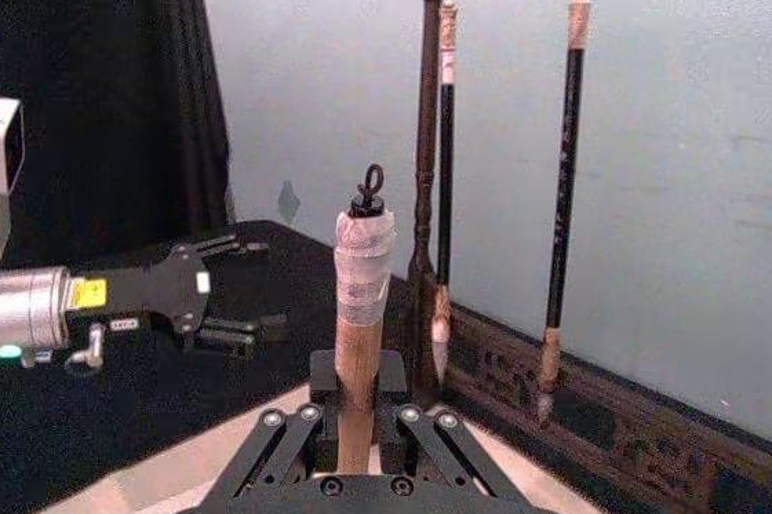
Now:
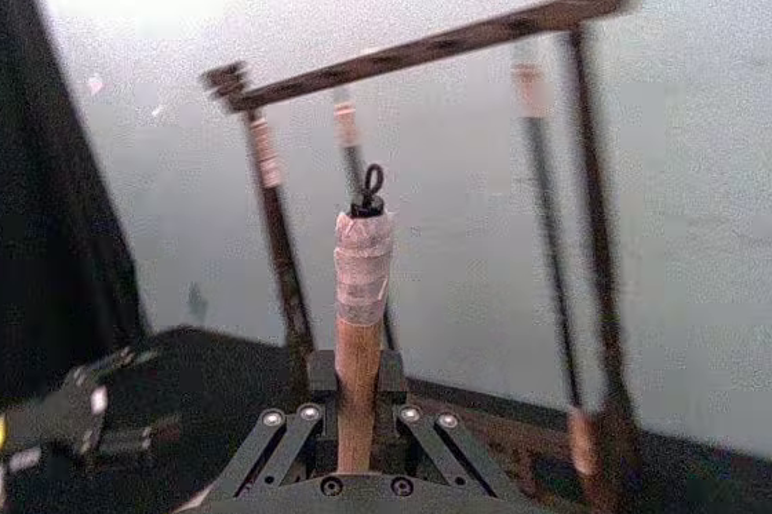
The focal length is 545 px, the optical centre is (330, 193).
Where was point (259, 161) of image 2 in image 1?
[439, 51]
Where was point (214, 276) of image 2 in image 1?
[312, 179]
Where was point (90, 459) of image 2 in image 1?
[190, 341]
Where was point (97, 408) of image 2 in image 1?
[200, 290]
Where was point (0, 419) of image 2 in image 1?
[103, 279]
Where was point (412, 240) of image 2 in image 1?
hidden
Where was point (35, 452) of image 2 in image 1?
[134, 320]
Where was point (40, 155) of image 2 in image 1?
[156, 20]
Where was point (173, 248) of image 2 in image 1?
[273, 142]
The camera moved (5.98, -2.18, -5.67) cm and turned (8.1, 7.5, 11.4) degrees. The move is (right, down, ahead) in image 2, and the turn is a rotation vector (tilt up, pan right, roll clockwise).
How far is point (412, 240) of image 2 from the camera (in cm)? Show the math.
In image 1: hidden, so can't triangulate
Depth by eye ≈ 56.8 cm
